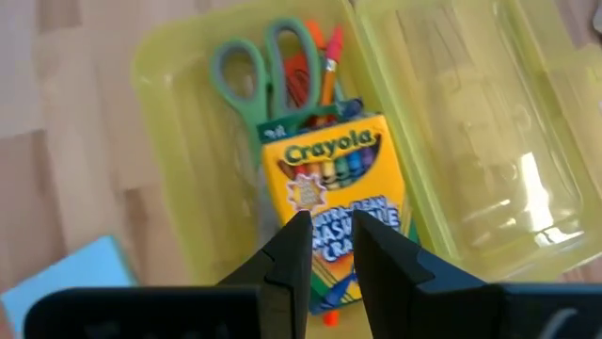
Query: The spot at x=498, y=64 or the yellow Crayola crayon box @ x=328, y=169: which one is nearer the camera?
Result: The yellow Crayola crayon box @ x=328, y=169.
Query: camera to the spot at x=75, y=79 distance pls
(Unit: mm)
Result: 216 mm.
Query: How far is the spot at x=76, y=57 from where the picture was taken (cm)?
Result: 21.7 cm.
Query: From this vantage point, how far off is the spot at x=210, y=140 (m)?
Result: 0.213 m.
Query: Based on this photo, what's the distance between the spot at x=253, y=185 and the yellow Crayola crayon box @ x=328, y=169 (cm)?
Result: 6.3 cm.
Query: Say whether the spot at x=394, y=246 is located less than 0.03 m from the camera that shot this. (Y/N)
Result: N.
